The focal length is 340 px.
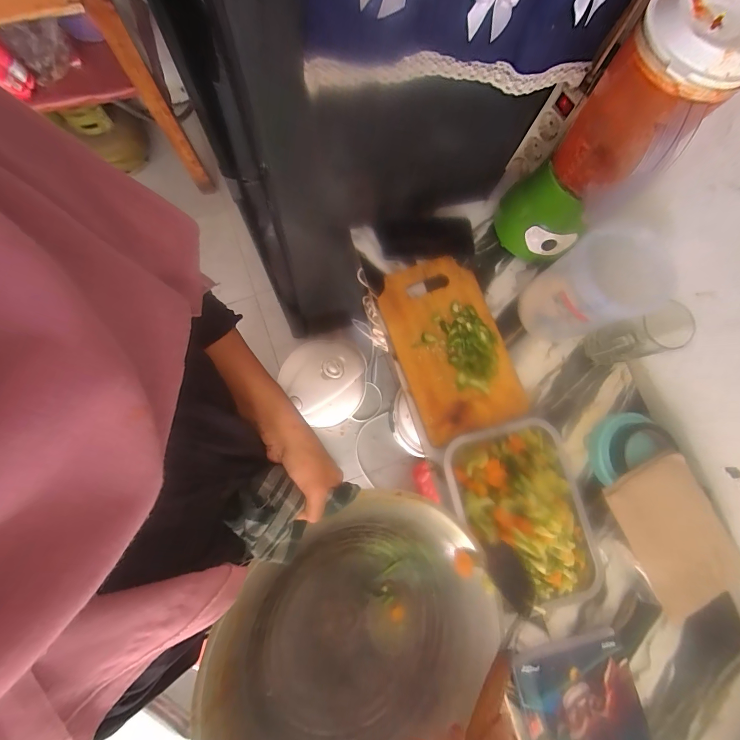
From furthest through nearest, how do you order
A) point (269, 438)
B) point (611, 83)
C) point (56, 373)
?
point (611, 83), point (269, 438), point (56, 373)

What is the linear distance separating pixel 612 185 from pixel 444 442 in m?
0.412

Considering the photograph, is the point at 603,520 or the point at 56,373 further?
the point at 603,520

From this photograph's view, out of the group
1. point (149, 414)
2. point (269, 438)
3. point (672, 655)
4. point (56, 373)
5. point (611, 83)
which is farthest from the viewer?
point (672, 655)

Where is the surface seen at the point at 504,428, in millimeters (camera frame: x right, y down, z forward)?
(203, 88, 514)

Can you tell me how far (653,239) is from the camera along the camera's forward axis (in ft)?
1.499

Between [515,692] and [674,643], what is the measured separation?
24.9cm

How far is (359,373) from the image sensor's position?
1.033 meters

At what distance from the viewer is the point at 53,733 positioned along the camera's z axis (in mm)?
139

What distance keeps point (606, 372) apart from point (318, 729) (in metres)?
0.666

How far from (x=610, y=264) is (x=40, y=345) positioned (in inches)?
24.55

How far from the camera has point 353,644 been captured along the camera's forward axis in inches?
18.36

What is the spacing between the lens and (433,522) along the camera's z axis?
449mm

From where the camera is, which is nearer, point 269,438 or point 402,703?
point 269,438

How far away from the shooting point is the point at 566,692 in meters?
0.463

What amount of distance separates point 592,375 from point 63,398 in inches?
26.80

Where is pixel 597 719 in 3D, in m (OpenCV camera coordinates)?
(0.311, 0.478, 0.463)

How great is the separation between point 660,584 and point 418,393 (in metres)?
0.434

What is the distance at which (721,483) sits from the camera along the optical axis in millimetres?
486

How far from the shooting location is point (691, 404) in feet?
1.654

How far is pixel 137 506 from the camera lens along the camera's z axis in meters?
0.162

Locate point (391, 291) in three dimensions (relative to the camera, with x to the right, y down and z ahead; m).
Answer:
(0.036, -0.131, 0.569)

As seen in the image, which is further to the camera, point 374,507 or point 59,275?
point 374,507
